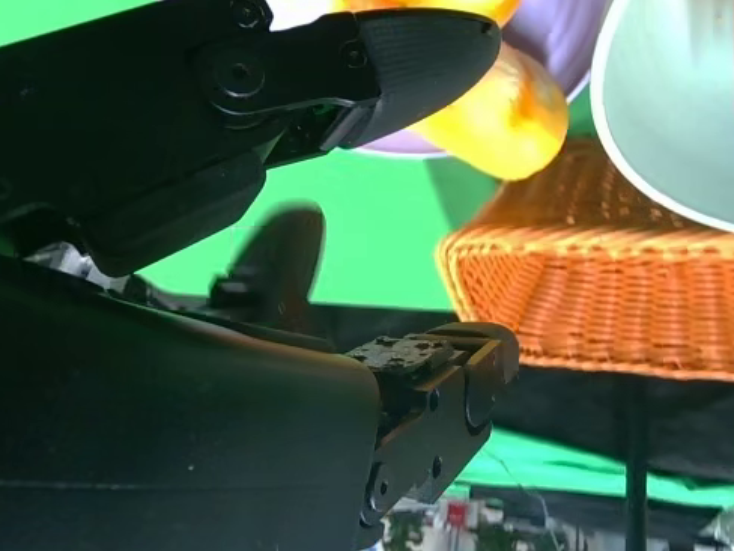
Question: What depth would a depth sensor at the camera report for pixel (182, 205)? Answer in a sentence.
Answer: Pixel (182, 205) appears at a camera distance of 7.6 cm.

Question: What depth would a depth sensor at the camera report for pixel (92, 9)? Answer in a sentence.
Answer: Pixel (92, 9) appears at a camera distance of 29.6 cm.

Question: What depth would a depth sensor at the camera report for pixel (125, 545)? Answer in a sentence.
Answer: Pixel (125, 545) appears at a camera distance of 5.8 cm.

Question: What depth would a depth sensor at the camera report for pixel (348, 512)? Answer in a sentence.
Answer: Pixel (348, 512) appears at a camera distance of 8.2 cm.

